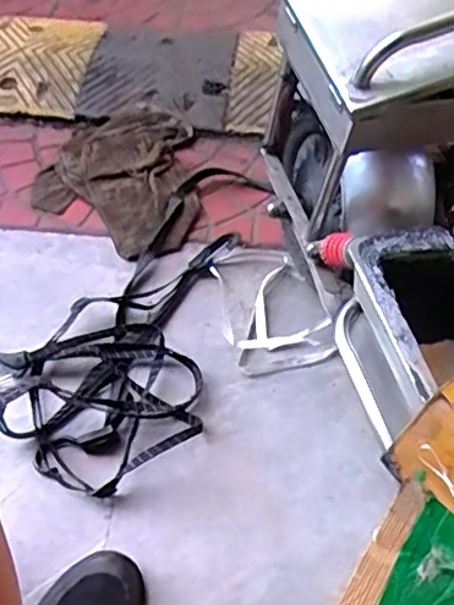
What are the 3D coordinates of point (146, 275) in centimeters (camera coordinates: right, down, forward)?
(-10.9, -3.6, 93.8)

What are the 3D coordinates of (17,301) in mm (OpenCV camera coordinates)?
(-278, -1, 927)

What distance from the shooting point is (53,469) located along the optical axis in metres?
0.786

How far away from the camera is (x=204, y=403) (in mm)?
834

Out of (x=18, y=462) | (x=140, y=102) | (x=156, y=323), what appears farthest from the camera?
(x=140, y=102)

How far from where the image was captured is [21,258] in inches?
37.56

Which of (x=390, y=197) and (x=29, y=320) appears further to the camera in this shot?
(x=29, y=320)

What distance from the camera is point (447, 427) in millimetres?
415

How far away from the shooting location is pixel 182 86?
46.81 inches

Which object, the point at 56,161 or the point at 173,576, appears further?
the point at 56,161

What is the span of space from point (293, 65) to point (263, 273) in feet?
0.998

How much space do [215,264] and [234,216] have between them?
0.376 feet

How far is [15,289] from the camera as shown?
92.6cm

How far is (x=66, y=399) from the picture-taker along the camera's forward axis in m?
0.823

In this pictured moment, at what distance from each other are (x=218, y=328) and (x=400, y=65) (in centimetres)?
41.4

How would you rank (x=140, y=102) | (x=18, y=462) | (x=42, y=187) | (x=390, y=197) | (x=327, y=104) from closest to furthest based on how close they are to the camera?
(x=327, y=104) → (x=390, y=197) → (x=18, y=462) → (x=42, y=187) → (x=140, y=102)

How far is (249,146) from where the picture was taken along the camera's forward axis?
1131mm

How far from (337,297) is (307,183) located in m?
0.164

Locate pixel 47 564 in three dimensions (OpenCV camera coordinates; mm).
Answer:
(-193, 282, 739)

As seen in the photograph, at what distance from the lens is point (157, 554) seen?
0.748 m

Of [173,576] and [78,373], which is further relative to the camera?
[78,373]

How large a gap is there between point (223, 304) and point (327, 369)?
16.2cm
